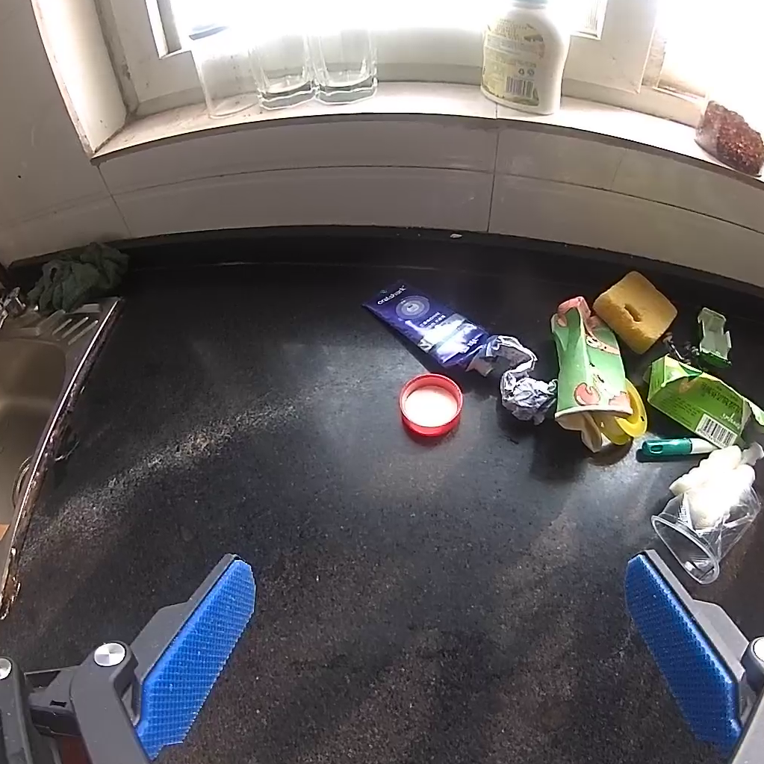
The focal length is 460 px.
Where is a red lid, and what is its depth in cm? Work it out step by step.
Location: (431, 403)
Endpoints: (398, 406), (462, 406)
Size in pixels = 462 - 398 = 64 px
Physical size ≈ 5.4 cm
Depth = focal length * physical size / size in pixels = 460 * 5.4 / 64 = 38.8 cm
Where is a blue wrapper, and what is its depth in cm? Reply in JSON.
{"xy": [427, 325], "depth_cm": 41.5}
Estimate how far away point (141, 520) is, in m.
0.334
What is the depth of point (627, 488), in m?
0.357
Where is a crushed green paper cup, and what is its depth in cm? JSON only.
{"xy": [588, 364], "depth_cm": 33.7}
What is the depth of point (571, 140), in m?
0.338
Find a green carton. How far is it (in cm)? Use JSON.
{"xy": [705, 399], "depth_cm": 35.9}
